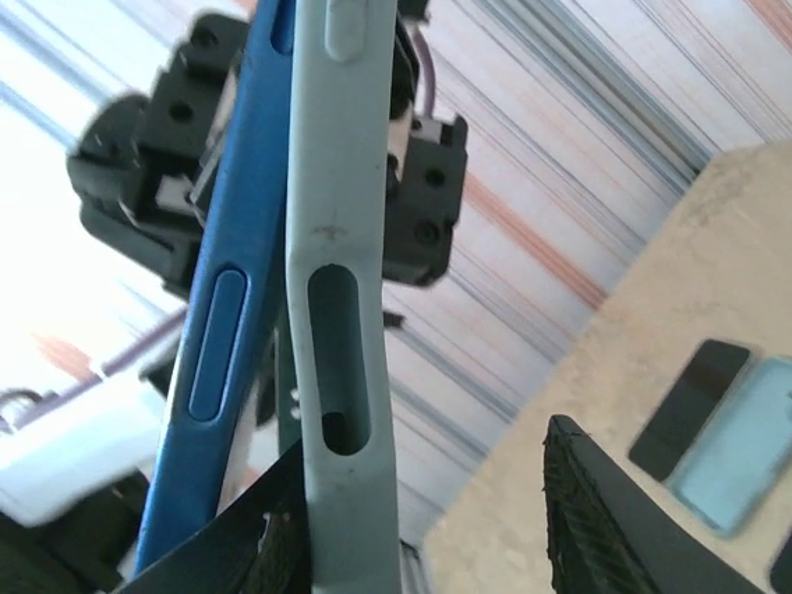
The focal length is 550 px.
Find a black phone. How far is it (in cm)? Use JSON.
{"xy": [689, 407], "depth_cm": 51.0}
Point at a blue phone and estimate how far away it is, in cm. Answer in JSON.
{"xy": [237, 272], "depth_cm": 9.9}
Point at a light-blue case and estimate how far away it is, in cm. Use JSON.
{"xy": [752, 441], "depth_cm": 43.8}
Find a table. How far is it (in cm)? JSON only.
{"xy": [782, 246], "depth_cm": 56.7}
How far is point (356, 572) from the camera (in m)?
0.075
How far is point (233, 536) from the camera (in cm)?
6.5
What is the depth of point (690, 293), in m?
0.640
